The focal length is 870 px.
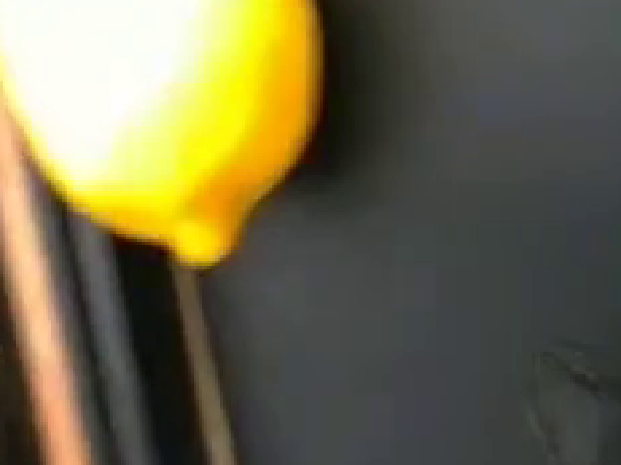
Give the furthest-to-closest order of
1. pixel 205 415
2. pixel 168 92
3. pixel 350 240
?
pixel 205 415, pixel 350 240, pixel 168 92

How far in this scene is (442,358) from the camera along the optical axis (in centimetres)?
14.6

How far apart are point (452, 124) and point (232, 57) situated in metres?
0.038

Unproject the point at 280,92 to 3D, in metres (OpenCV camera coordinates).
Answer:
(-0.005, -0.020, 0.125)

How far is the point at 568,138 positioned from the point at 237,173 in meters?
0.047

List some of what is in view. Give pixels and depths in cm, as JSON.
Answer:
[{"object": "lemon", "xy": [143, 33], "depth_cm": 11.5}]

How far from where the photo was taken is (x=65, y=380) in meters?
0.170

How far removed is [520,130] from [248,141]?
4.0 cm

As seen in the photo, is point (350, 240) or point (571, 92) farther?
point (350, 240)

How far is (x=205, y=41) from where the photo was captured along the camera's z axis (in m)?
0.117

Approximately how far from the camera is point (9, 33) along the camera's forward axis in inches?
4.71

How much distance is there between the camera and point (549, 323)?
136mm

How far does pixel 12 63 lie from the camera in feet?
0.399

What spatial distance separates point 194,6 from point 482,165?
0.164 ft

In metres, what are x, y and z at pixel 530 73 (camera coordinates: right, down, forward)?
(0.031, -0.023, 0.130)

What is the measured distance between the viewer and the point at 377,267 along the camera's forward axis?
0.488ft

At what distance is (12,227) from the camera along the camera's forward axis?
0.173 metres

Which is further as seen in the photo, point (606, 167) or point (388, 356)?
point (388, 356)
